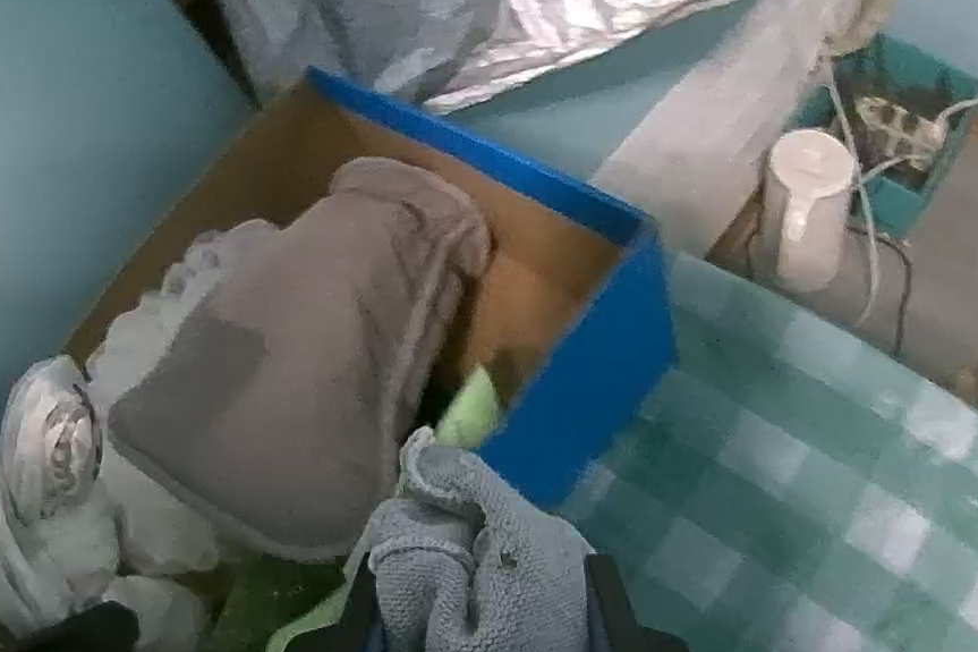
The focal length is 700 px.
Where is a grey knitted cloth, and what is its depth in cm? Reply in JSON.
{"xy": [470, 574], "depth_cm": 10.5}
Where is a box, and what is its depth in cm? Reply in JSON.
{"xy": [618, 358], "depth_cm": 27.7}
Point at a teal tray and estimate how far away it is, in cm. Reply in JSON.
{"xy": [903, 119], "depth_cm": 100.2}
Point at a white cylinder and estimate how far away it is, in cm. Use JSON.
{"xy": [810, 205], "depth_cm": 84.0}
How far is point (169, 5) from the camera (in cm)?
32.2
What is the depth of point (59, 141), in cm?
32.5
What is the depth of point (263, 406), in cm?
24.4
